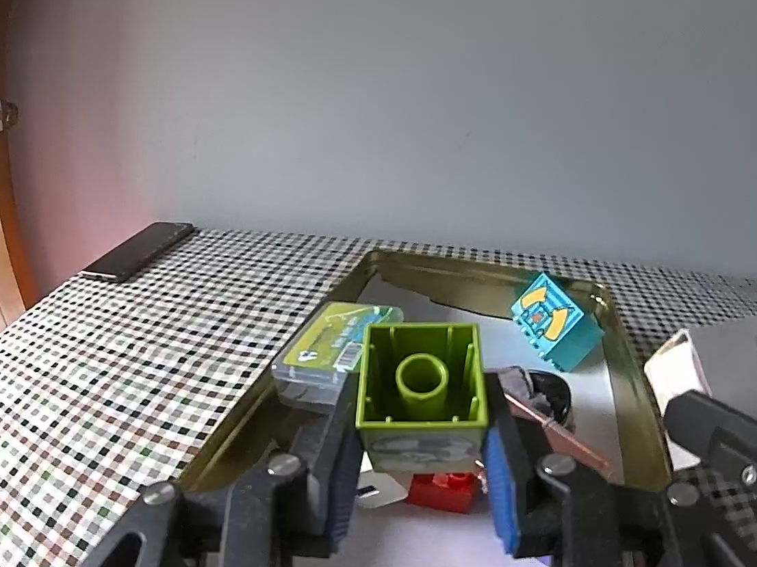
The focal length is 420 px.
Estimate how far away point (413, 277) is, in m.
0.331
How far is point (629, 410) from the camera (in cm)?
21.8
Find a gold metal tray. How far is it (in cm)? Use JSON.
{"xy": [635, 394], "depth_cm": 21.5}
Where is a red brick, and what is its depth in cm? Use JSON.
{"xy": [443, 490], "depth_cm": 16.9}
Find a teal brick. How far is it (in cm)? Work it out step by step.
Pixel: (556, 323)
Edges: (531, 346), (576, 302)
Size in pixels = √((576 - 531)² + (346 - 302)²) = 63 px
Real size ≈ 4.3 cm
Distance = focal length × real size / size in pixels = 420 × 4.3 / 63 = 28.7 cm
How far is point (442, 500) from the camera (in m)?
0.172
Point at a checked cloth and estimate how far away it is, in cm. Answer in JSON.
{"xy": [91, 394], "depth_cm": 21.2}
